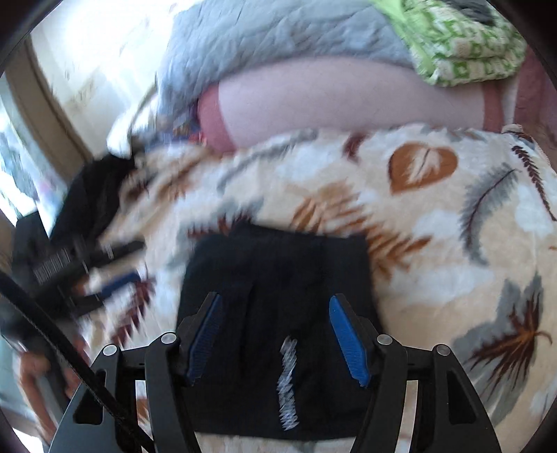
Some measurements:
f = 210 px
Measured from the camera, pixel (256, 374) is 131 mm away.
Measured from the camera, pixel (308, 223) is 249 mm away.
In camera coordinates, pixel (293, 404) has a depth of 106 mm.
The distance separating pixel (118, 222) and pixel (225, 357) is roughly 475 mm.
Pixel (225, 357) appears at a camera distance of 140 mm.
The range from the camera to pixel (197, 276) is 185 mm.
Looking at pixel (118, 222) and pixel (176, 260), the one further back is pixel (118, 222).
